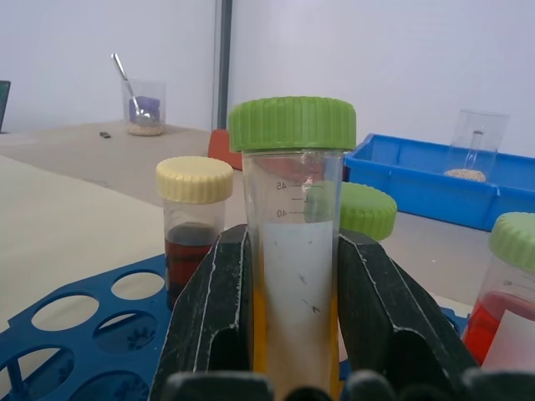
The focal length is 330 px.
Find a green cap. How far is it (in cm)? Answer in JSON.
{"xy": [292, 121], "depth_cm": 7.3}
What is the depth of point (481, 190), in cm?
36.7
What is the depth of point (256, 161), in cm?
8.1
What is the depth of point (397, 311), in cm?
5.9
